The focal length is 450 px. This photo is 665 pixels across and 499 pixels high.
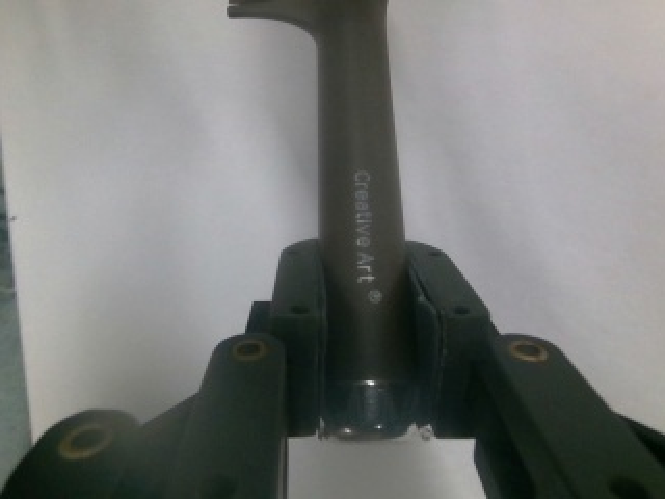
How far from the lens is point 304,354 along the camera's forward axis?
68mm

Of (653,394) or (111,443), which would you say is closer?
(111,443)

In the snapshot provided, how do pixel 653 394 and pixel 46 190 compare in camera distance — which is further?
pixel 46 190

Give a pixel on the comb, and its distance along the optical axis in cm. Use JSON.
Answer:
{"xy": [360, 134], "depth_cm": 9.1}

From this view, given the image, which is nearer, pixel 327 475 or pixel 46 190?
pixel 327 475

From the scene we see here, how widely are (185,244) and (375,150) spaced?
0.347 feet

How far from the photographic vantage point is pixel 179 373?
0.511 ft

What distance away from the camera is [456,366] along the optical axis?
6.9 centimetres

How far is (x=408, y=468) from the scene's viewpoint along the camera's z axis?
0.14 meters

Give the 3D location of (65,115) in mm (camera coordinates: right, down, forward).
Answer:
(-120, -60, 198)

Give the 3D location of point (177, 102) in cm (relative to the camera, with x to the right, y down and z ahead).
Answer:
(-6.7, -6.4, 19.4)

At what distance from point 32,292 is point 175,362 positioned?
0.07m

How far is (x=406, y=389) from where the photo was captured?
0.07 m

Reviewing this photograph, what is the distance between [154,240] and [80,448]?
128 millimetres

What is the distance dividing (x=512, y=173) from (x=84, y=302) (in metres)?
0.17

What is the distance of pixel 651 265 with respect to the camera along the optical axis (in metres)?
0.15

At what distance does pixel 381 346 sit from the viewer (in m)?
0.07

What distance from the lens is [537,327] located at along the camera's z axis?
5.82 inches
